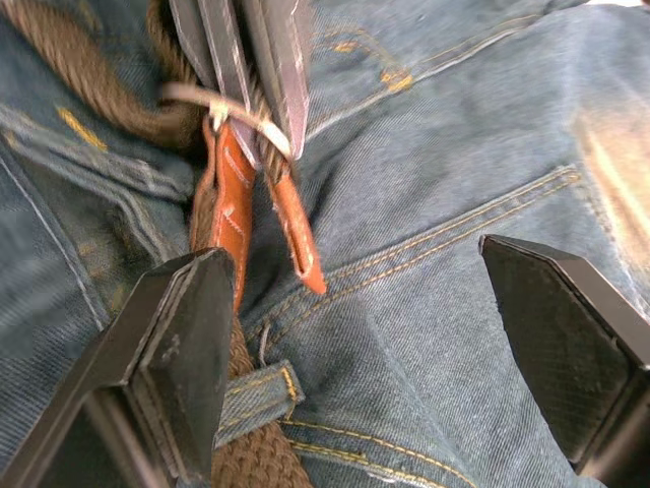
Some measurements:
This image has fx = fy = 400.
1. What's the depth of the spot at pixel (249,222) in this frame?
I'd estimate 0.125 m.
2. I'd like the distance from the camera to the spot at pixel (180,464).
It's roughly 0.065 m from the lens.
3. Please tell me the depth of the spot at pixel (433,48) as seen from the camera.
It's 0.223 m away.
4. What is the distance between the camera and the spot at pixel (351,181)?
It's about 0.164 m away.
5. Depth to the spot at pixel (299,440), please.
Depth: 0.119 m.
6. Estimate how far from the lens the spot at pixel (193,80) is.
Approximately 0.110 m.
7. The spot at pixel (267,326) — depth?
It's 0.131 m away.
